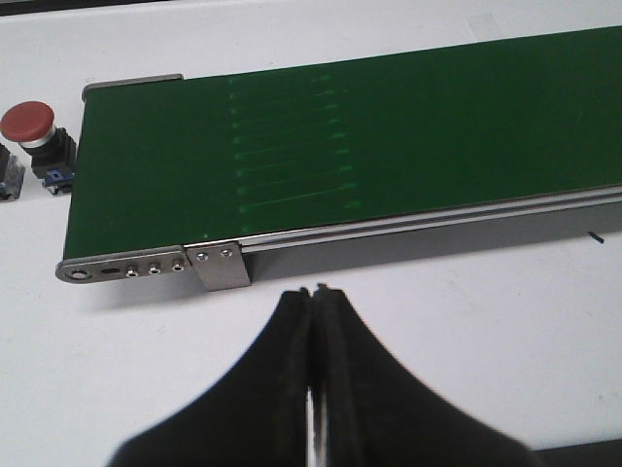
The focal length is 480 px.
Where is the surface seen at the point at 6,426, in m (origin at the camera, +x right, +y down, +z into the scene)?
(-0.203, 0.142, 0.317)

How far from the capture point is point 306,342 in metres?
0.094

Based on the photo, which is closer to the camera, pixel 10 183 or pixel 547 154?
pixel 547 154

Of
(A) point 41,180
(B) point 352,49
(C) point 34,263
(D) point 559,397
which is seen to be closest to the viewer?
(D) point 559,397

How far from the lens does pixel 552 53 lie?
38.7 cm

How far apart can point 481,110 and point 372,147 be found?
89mm

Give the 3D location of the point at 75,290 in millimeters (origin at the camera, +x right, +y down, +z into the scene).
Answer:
(-181, 60, 367)

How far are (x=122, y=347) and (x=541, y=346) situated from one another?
0.972 feet

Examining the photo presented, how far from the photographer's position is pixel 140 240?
30.7cm

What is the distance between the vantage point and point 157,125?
0.358 meters

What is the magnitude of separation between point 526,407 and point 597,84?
0.245 m

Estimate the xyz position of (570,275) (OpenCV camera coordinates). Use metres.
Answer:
(0.196, 0.048, 0.364)

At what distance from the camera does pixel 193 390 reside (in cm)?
32.7

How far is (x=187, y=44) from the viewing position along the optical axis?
1.663 ft

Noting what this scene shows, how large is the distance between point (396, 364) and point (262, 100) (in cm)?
31.3

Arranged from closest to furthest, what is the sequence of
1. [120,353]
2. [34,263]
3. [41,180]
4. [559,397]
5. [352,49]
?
[559,397] → [120,353] → [34,263] → [41,180] → [352,49]

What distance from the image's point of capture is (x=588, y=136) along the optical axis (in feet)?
1.123

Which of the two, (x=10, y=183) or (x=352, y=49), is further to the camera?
(x=352, y=49)

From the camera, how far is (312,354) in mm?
101

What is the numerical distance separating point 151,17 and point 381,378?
21.66 inches

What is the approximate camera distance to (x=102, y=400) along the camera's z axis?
325 millimetres

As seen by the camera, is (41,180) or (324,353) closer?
(324,353)

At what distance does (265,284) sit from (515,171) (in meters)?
0.197
